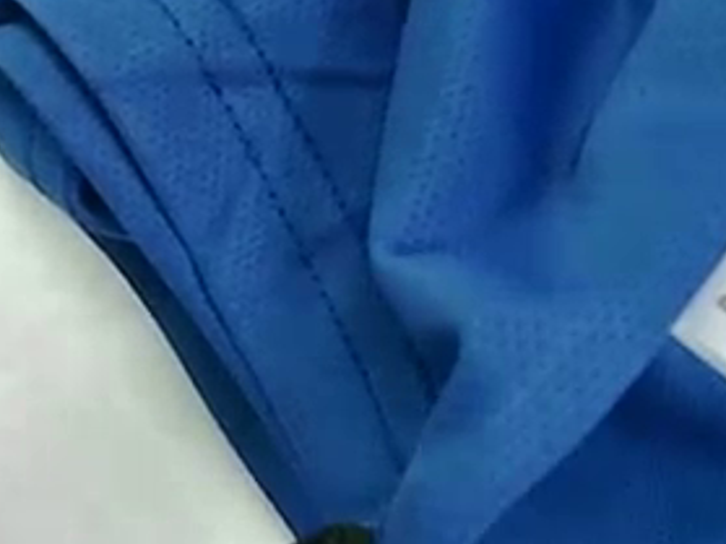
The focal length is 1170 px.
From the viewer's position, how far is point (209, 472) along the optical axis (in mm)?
190

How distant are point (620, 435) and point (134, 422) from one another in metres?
0.08

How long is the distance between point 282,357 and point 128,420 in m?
0.04

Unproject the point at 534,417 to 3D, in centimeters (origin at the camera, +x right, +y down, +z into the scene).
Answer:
(1.8, 1.5, 12.2)

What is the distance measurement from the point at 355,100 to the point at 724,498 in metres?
0.08

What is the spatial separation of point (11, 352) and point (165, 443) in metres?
0.03

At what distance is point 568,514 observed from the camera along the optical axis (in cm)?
16.6

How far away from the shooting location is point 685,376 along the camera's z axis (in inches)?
6.12

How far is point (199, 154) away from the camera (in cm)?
16.4

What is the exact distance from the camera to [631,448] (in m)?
0.16

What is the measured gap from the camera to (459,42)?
0.483 ft

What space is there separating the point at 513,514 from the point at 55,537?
80mm

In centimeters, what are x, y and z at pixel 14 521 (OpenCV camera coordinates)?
(-5.8, 4.2, 19.8)

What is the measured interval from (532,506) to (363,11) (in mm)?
73

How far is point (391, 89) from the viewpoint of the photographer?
0.544ft

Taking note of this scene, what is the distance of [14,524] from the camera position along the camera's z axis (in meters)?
0.20

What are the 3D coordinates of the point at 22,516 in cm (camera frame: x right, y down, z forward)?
(-5.7, 4.1, 19.8)

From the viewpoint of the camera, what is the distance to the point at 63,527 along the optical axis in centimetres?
19.7
